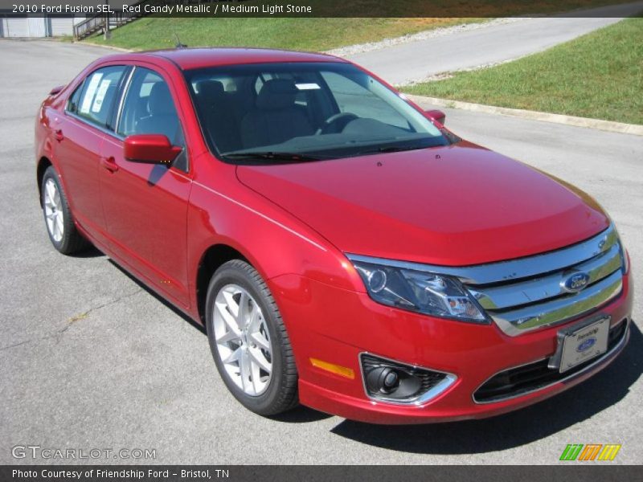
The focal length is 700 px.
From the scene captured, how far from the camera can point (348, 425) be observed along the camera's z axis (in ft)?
11.0

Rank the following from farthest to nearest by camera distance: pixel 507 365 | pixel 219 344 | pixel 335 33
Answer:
pixel 335 33
pixel 219 344
pixel 507 365

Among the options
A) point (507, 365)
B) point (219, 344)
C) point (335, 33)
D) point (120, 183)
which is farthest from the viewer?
point (335, 33)

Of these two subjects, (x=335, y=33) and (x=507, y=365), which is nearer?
(x=507, y=365)

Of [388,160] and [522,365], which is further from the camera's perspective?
[388,160]

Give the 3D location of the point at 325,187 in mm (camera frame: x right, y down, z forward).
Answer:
(17, -255, 3342)

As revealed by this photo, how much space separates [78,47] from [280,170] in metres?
38.5

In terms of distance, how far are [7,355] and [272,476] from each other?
2.01 meters

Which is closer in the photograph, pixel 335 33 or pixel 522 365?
pixel 522 365

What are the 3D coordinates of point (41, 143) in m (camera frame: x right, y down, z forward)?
(-2.35, -0.82, 5.89)

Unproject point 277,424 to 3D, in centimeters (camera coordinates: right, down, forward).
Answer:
(-21, 88, 338)

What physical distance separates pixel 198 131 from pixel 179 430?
1581 millimetres

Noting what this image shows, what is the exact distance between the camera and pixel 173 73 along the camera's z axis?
13.8 feet

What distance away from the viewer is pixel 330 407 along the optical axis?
3016 millimetres

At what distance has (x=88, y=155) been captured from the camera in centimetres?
485

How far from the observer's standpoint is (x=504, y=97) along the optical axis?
1424cm

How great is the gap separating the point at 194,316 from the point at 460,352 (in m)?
1.68

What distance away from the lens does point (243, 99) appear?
413 cm

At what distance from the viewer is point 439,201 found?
327 centimetres

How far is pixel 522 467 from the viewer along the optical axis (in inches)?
118

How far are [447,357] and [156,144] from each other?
6.41ft

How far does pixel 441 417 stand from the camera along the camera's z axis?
9.42 ft

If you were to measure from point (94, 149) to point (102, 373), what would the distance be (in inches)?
64.4
